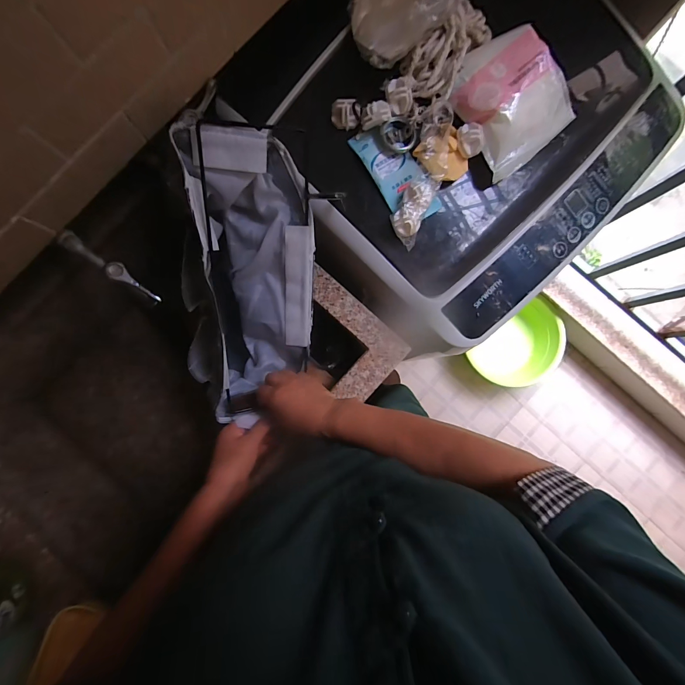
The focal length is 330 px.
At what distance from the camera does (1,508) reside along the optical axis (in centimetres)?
46.9

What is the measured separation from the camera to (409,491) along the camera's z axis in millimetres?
243

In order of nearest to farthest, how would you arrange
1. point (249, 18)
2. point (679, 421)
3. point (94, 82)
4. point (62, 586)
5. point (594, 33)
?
point (94, 82)
point (249, 18)
point (62, 586)
point (594, 33)
point (679, 421)

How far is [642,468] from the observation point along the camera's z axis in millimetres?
1249

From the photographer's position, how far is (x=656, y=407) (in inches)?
46.01

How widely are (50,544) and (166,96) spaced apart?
0.63m

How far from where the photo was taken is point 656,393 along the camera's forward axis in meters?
1.11

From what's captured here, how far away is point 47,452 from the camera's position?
631 millimetres

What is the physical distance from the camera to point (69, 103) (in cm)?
30.7

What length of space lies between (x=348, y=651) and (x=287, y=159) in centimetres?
44.5

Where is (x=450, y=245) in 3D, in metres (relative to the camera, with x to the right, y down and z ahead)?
(0.145, -0.129, 0.439)

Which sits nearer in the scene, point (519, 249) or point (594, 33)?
point (519, 249)

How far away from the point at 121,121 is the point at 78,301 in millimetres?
401

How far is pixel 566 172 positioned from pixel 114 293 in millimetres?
791

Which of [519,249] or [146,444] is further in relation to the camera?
[146,444]

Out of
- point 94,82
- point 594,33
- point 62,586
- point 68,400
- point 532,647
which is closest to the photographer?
point 532,647

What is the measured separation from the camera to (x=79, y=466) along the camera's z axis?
0.64 metres

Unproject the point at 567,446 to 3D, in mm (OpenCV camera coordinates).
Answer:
(883, 409, 1288)

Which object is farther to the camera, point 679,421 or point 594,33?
point 679,421

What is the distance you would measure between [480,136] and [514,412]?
44.47 inches

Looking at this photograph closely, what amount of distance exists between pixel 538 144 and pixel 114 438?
92.7 centimetres

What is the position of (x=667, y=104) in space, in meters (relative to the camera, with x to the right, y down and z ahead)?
(0.467, -0.342, 0.474)

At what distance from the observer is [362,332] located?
0.48 m
